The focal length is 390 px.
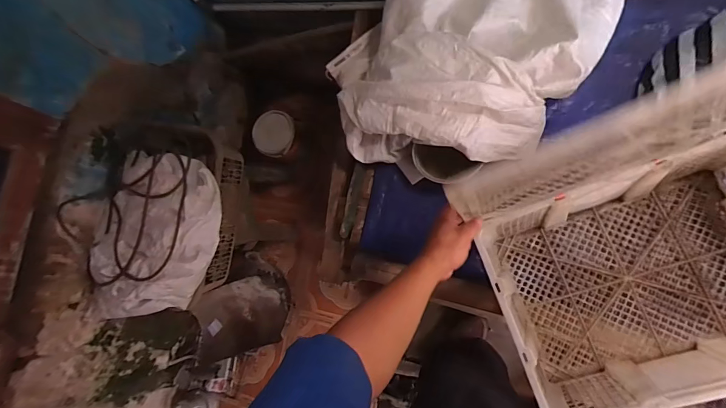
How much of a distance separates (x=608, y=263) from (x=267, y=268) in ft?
3.976

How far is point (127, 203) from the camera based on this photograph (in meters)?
1.161

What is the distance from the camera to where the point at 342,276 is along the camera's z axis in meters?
1.032

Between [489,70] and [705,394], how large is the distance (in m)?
0.628

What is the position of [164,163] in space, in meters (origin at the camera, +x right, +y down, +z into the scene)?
(-0.576, -0.119, 1.146)

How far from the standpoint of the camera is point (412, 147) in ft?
2.867

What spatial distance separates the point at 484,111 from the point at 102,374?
136.9cm

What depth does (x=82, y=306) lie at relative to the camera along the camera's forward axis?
1157mm

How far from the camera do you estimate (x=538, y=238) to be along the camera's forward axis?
0.830 metres

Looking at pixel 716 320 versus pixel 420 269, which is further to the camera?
pixel 716 320

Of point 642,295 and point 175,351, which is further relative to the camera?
point 175,351

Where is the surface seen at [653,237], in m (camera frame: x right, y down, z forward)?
(0.564, 0.064, 0.765)

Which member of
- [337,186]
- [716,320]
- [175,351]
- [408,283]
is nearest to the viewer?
[408,283]

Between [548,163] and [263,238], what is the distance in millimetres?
1101

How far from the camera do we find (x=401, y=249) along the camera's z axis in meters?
0.951

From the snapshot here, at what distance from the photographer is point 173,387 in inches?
59.41

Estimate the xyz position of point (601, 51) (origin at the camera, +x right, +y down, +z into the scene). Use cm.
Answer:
(48.6, -31.1, 80.4)

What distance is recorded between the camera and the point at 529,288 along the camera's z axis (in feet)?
2.701

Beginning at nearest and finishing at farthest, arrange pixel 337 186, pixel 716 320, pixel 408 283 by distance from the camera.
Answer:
pixel 408 283 → pixel 716 320 → pixel 337 186

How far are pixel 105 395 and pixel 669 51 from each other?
177.1cm

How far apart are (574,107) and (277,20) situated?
1405mm

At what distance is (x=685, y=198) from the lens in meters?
0.756
